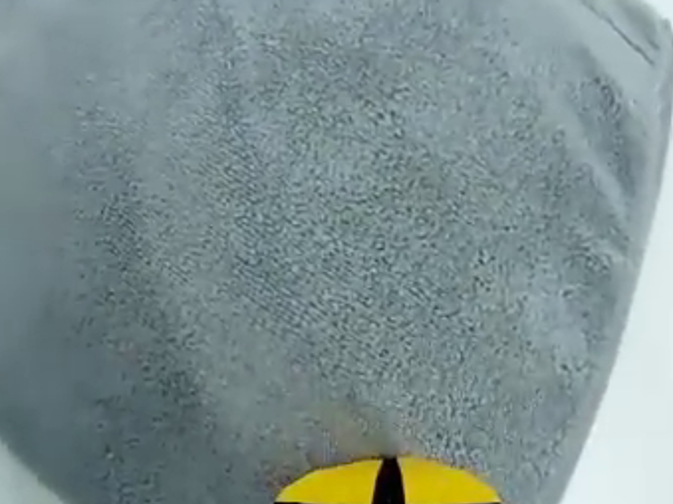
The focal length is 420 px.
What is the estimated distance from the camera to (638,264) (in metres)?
0.137

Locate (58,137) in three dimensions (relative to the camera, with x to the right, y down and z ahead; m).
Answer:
(-0.095, -0.040, 0.117)

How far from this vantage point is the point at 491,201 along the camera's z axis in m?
0.133

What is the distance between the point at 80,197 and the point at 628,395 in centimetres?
20.5

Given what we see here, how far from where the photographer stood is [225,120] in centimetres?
12.6

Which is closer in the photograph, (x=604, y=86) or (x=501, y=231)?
(x=501, y=231)

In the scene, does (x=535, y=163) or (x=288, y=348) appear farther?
(x=535, y=163)

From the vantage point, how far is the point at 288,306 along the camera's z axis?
11.8 cm

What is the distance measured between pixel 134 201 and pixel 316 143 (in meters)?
0.059

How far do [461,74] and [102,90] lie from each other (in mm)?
129

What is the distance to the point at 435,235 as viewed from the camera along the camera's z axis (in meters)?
0.128

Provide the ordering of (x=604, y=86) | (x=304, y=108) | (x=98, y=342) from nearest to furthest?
(x=98, y=342)
(x=304, y=108)
(x=604, y=86)

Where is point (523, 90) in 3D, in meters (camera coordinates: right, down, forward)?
(0.071, -0.064, 0.144)

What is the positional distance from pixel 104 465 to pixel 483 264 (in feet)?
0.444

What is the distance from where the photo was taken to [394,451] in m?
0.112

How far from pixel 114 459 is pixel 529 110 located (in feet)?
0.611

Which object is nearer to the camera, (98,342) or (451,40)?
(98,342)

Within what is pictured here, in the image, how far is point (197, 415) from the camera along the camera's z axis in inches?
4.25

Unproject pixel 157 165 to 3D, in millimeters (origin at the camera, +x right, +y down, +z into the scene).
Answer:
(-55, -27, 120)

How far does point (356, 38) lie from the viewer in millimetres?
137

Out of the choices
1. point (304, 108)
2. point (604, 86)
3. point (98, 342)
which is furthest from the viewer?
point (604, 86)

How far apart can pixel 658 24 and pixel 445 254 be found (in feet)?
0.739

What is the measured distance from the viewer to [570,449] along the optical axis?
118mm
